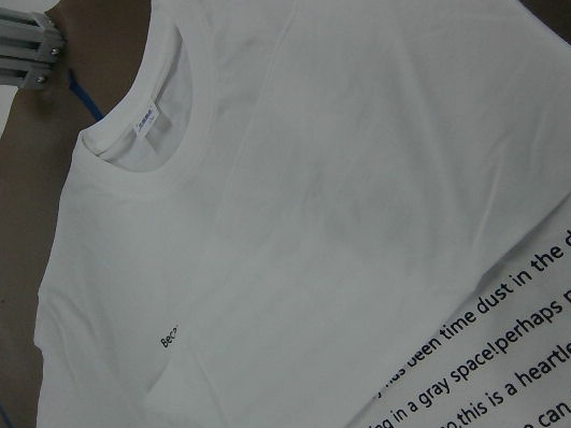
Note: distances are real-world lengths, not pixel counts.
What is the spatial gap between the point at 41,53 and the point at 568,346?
47.0cm

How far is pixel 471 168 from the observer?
0.947 feet

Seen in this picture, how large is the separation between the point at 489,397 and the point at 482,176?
13.4 centimetres

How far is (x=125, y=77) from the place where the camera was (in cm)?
43.2

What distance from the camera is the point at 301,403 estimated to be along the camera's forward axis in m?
0.38

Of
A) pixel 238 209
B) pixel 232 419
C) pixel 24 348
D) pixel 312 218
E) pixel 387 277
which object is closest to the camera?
pixel 387 277

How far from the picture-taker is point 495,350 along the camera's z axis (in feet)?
0.98

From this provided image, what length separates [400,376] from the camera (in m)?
0.33

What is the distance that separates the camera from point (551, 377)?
28.6 cm

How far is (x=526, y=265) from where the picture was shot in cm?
28.3

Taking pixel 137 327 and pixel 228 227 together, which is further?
pixel 137 327

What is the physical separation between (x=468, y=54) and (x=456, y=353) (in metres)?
0.18

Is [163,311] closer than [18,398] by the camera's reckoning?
Yes

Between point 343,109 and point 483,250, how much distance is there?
0.12 m

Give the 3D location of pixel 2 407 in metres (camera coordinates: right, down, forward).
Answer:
(-0.347, 0.237, 0.615)

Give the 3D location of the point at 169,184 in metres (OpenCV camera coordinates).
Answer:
(-0.098, -0.025, 0.420)

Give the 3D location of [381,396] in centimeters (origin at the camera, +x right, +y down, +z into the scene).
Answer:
(6.5, 12.4, 34.3)

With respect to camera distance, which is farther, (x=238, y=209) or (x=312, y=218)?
(x=238, y=209)

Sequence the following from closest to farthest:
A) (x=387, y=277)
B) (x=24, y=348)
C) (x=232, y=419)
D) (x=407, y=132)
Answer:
(x=407, y=132)
(x=387, y=277)
(x=232, y=419)
(x=24, y=348)

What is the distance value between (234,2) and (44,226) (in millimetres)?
316

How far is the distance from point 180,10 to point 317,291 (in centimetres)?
24.3

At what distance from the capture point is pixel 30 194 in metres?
0.53

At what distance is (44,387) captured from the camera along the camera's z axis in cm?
56.1
